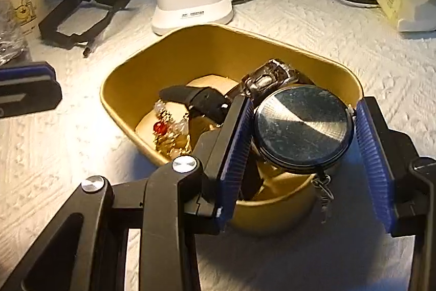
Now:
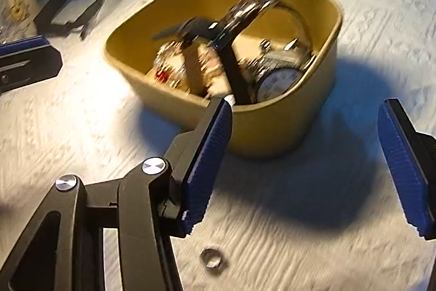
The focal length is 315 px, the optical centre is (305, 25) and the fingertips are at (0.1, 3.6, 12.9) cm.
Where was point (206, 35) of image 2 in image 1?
[217, 114]
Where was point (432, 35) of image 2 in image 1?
out of view
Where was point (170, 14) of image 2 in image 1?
[178, 59]
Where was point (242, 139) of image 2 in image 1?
[241, 217]
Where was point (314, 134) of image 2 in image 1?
[314, 218]
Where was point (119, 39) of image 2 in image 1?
[120, 81]
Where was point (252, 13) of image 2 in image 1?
[269, 89]
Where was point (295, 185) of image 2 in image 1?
[287, 267]
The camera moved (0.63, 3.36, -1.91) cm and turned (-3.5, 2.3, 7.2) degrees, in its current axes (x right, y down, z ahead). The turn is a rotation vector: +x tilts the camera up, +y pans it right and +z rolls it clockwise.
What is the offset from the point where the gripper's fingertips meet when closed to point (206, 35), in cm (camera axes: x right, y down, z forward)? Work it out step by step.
In image 1: (217, 114)
Lens distortion: too large to triangulate
Depth ~ 16.1 cm
Right of the camera = (x - centre x) * depth / focal length = (206 - 305) * 16.1 / 315 = -5.1 cm
Down from the camera = (y - centre y) * depth / focal length = (35 - 25) * 16.1 / 315 = 0.5 cm
From the fingertips = (right, down, depth) - fingertips = (-5.1, 0.5, 16.1) - (0.1, 3.6, 12.9) = (-5.2, -3.1, 3.2) cm
Between the fingers? no
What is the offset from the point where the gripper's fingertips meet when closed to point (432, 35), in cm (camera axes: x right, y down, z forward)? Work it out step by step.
In image 1: out of view, so can't triangulate
Depth ~ 24.8 cm
Right of the camera ~ 10.6 cm
Down from the camera ~ 0.8 cm
From the fingertips = (right, down, depth) - fingertips = (10.6, 0.8, 24.8) - (0.1, 3.6, 12.9) = (10.5, -2.8, 11.9) cm
Between the fingers? no
